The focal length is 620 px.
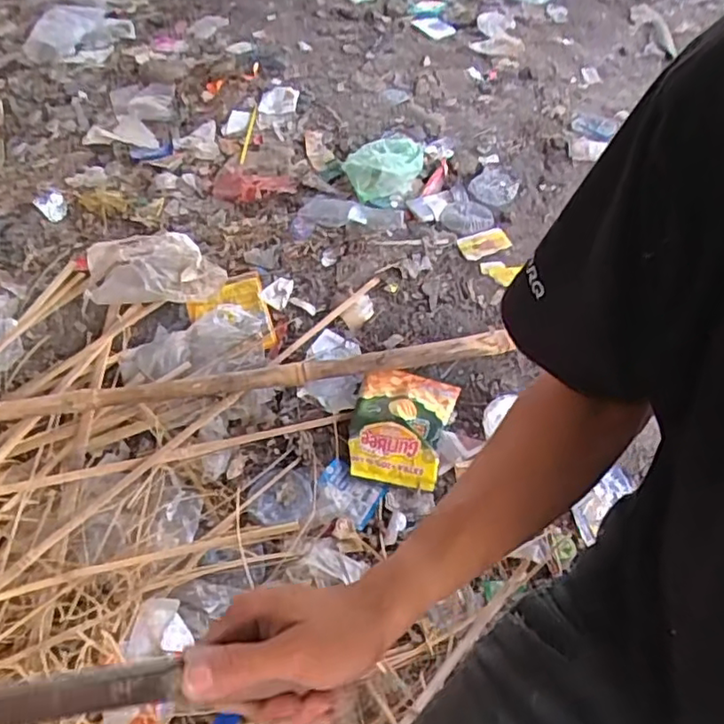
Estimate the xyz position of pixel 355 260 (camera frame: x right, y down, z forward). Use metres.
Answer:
(-0.012, -0.177, 1.083)

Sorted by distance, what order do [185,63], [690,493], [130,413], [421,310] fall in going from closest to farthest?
[690,493] < [130,413] < [421,310] < [185,63]

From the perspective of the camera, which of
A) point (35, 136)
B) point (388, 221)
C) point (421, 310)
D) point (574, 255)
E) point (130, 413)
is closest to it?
point (574, 255)

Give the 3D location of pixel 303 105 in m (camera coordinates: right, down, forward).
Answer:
(-0.129, -0.569, 1.374)

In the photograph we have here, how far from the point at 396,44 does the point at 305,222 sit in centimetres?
68.6

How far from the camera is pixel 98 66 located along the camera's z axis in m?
1.453

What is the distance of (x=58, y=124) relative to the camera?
1.308 m

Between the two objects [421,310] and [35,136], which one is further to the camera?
[35,136]

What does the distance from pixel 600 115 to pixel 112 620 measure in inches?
51.61

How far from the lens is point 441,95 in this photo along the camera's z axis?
141.6 centimetres

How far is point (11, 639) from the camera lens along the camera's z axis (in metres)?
0.724

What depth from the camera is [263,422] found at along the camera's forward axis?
91.5cm

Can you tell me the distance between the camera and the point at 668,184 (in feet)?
0.901

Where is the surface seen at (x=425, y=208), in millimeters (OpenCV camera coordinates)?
(118, -286, 1154)

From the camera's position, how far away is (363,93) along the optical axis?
141.8cm

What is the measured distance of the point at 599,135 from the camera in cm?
127.4

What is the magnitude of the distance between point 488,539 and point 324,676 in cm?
14.0

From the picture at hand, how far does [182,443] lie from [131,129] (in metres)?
0.798

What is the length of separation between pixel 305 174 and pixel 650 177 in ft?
3.274

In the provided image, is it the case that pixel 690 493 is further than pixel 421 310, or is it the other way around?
pixel 421 310

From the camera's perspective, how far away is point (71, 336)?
3.285ft

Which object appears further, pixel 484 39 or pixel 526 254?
pixel 484 39

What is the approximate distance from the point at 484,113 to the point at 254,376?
2.862 feet
